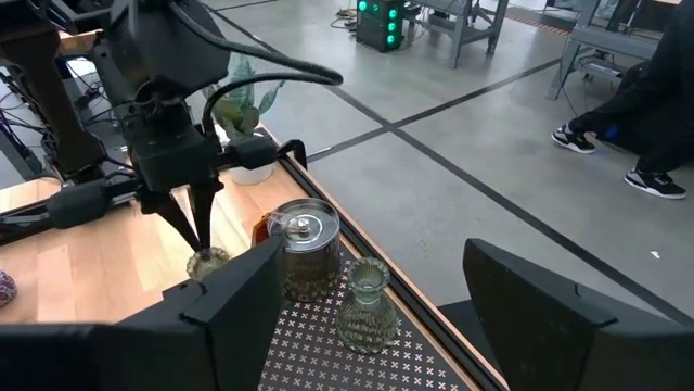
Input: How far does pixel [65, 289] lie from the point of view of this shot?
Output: 56.6 cm
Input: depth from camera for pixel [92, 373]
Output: 3.5 cm
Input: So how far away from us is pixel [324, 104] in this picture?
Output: 277.4 cm
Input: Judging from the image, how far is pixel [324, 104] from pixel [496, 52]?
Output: 199.4 cm
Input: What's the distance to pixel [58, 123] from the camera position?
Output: 54.9 cm
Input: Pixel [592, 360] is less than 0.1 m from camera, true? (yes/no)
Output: yes
